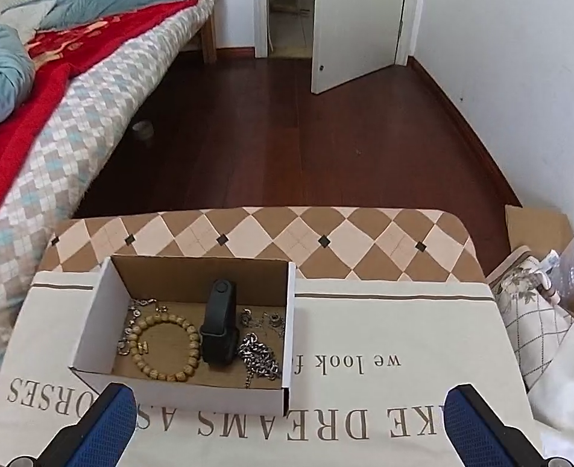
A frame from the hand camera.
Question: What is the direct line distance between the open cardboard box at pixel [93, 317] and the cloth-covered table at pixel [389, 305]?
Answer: 29.5 centimeters

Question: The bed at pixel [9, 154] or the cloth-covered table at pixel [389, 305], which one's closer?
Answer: the cloth-covered table

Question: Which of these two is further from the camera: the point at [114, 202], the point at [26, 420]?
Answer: the point at [114, 202]

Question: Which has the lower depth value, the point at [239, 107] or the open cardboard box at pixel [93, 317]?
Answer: the open cardboard box at pixel [93, 317]

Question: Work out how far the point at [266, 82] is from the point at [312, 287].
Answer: 170.5 centimeters

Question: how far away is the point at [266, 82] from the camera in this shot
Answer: 186.1 centimeters

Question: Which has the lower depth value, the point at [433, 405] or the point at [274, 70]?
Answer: the point at [433, 405]

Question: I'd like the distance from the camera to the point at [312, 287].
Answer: 39.7 centimeters

